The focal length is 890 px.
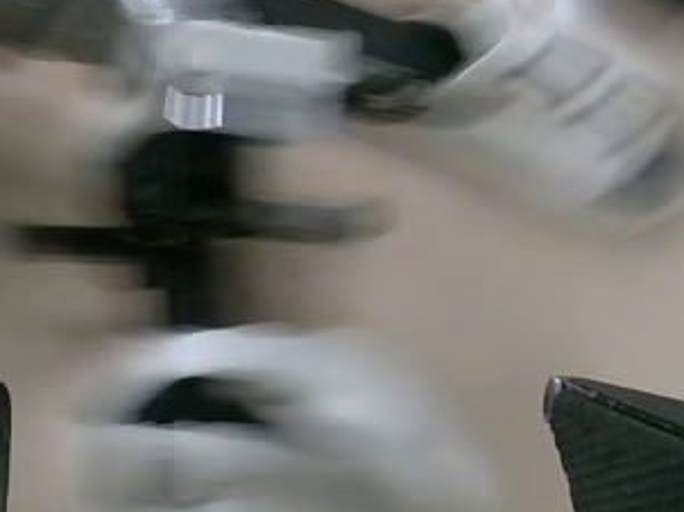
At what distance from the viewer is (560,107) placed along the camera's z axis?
1.570ft

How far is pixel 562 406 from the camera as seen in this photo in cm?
10.9

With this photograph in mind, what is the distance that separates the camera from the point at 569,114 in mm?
481

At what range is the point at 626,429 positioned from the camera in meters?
0.092

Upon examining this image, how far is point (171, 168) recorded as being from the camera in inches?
11.47

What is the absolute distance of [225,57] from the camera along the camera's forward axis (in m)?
0.251
